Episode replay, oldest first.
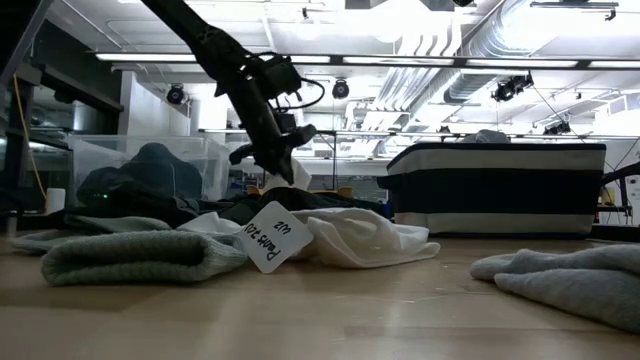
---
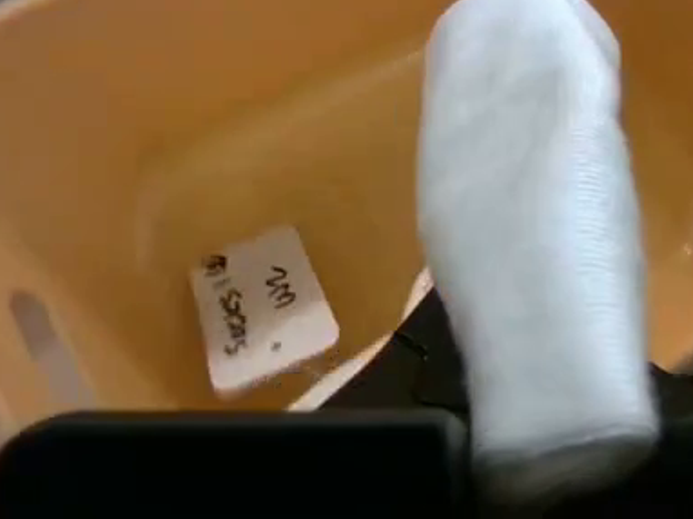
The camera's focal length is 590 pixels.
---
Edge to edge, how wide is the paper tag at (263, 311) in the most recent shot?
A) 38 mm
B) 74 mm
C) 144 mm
A) 38 mm
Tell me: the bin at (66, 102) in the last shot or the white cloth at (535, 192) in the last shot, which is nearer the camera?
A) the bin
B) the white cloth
B) the white cloth
